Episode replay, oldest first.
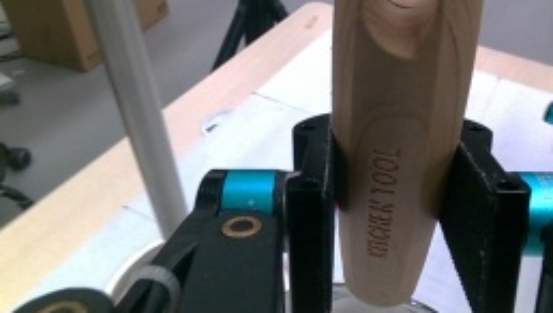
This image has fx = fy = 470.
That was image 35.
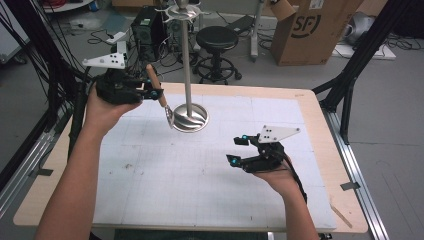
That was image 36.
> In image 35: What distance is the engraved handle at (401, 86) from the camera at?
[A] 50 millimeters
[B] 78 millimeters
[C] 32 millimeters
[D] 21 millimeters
B
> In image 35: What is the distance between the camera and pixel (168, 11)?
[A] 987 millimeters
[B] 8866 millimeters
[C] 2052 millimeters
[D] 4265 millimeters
C
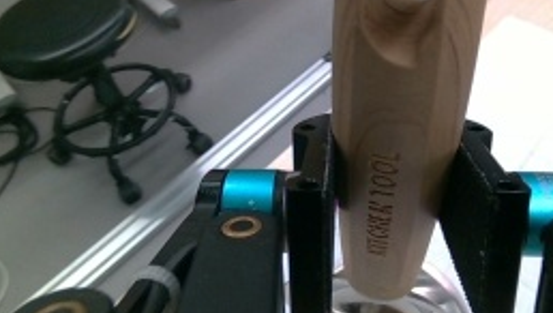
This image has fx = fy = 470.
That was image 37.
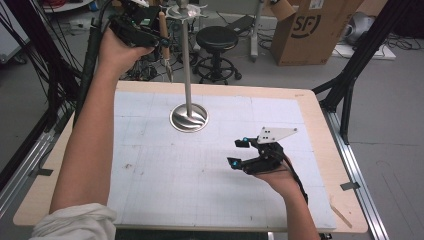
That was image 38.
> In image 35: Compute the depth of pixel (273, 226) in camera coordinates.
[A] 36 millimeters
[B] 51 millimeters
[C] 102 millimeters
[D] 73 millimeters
D
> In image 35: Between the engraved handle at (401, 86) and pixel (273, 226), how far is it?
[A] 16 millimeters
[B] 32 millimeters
B
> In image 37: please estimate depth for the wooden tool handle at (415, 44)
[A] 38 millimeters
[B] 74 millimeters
B
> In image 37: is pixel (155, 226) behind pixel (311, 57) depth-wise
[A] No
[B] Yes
A
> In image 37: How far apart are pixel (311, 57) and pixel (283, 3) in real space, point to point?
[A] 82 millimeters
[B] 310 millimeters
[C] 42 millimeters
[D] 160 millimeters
B
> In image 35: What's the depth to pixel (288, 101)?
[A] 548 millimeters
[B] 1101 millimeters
A
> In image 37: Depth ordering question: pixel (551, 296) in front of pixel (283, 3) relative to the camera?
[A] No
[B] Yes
B
